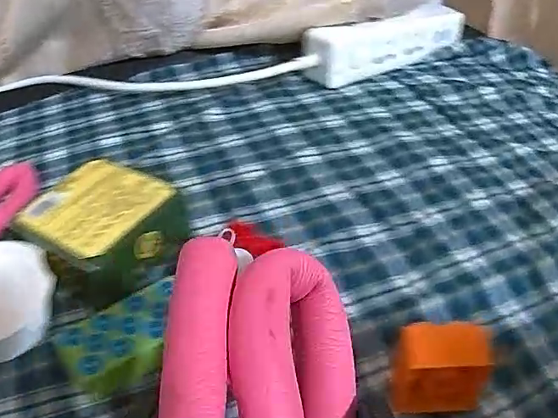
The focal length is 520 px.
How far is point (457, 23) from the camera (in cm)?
44.5
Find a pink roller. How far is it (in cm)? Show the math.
Location: (248, 402)
Endpoints: (158, 403), (356, 403)
Apparent span = 356 - 158 = 198 px
True span ≈ 4.3 cm
Depth = focal length * true span / apparent span = 520 * 4.3 / 198 = 11.3 cm
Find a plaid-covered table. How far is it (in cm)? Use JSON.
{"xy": [427, 206], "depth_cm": 28.3}
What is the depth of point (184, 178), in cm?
30.4
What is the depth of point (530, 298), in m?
0.23
